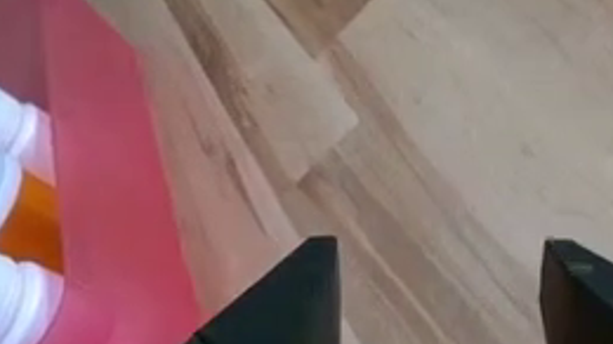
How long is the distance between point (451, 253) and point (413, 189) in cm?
3.1

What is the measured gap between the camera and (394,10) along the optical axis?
308mm

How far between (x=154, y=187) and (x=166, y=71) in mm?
90

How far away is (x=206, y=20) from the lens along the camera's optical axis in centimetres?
40.2

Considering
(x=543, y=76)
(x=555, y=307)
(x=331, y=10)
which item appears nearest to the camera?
(x=555, y=307)

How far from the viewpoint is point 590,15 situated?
24.2 centimetres

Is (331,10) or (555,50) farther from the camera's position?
(331,10)

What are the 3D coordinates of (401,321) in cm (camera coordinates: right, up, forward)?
(3.0, -4.6, 23.4)

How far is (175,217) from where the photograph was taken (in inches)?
13.16

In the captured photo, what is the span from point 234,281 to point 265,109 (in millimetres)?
79

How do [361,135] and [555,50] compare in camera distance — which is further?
[361,135]

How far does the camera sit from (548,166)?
0.740 ft

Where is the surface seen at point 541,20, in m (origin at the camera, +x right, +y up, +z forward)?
(0.081, 0.053, 0.254)

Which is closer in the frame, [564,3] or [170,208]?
[564,3]

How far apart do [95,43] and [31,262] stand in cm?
14.0

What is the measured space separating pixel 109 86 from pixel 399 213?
0.563 ft

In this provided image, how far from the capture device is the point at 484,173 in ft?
0.789

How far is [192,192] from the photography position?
1.105 ft

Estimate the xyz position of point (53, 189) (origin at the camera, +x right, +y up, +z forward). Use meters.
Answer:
(-0.100, -0.007, 0.315)

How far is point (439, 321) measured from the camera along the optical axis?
226 millimetres

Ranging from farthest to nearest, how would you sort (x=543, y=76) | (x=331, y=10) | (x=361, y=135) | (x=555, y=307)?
(x=331, y=10), (x=361, y=135), (x=543, y=76), (x=555, y=307)

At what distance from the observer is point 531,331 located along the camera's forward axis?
0.205 m

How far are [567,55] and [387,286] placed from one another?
0.095 metres
